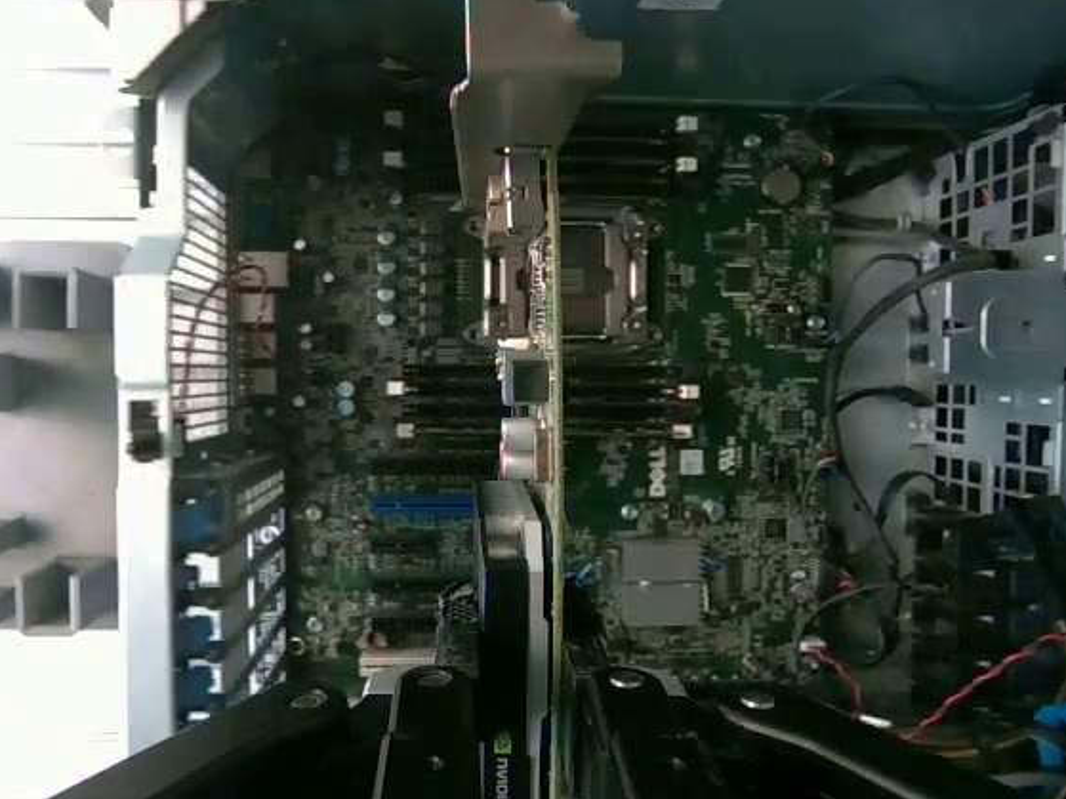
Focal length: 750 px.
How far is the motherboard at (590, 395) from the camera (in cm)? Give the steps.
Real size ≈ 29.6 cm
Opposite edges: (252, 395), (820, 395)
Size in pixels = 820 − 252 = 568 px
Depth = focal length × real size ÷ size in pixels = 750 × 29.6 ÷ 568 = 39.1 cm
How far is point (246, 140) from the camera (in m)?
0.33
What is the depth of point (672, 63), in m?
0.34
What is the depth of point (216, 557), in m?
0.28
